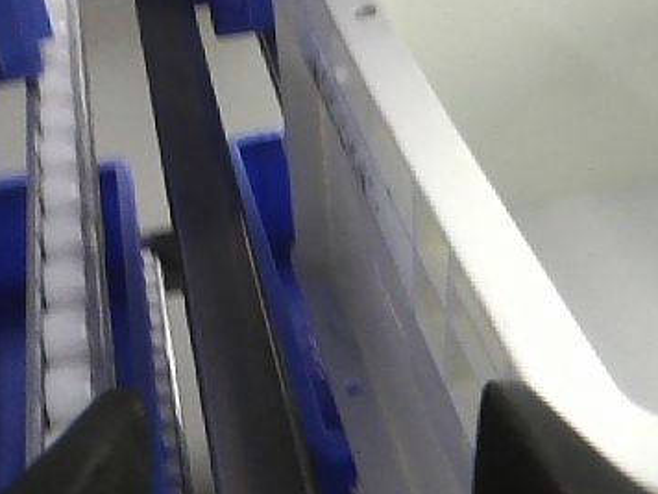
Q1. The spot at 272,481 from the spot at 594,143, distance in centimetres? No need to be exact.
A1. 24 cm

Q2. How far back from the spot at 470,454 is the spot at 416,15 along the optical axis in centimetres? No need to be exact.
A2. 18 cm

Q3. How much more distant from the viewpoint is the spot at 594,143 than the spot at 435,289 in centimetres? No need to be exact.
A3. 27 cm

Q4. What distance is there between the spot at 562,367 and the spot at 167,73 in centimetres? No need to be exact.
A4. 45 cm

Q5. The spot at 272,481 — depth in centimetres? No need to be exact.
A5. 38 cm

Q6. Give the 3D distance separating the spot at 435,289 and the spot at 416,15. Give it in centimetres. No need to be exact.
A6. 22 cm

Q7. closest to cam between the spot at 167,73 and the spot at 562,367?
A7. The spot at 562,367

